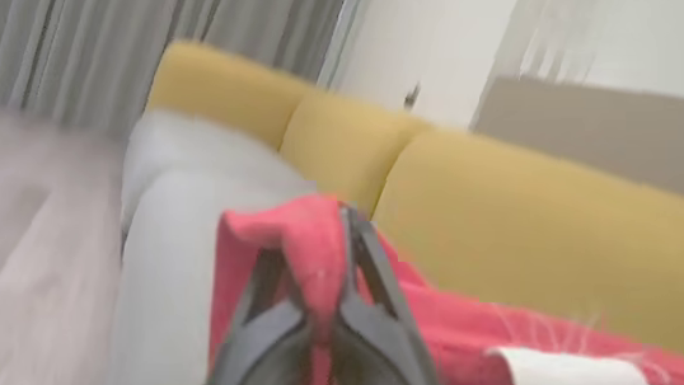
### How far from the camera would you say the surface at column 22, row 182 is? (in meters)
Close to 2.12 metres.

### camera to the surface at column 98, row 254 distance pls
(in meters)
Around 1.75 metres.

### the depth at the surface at column 656, row 134? (in meters)
It's about 1.33 metres away.

### camera-to-surface at column 31, row 200 minus camera-to-surface at column 462, row 212? (in meters)
The surface at column 31, row 200 sits 0.62 metres further back.

